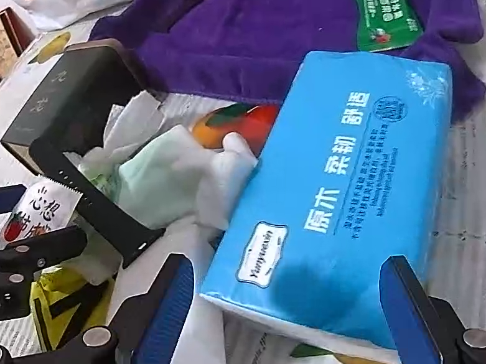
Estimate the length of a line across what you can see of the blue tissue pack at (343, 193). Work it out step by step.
Physical span ≈ 8.4 cm
Edges: (257, 166), (433, 221)
Span in the image = √((433 − 257)² + (221 − 166)²) = 184 px
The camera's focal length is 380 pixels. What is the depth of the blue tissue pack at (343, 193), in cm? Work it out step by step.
Distance = focal length × physical span ÷ span in the image = 380 × 8.4 ÷ 184 = 17.3 cm
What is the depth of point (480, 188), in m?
0.205
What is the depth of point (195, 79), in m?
0.300
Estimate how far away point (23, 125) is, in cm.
25.9
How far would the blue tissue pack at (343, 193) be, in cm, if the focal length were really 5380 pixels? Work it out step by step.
Distance = focal length × physical span ÷ span in the image = 5380 × 8.4 ÷ 184 = 245.6 cm
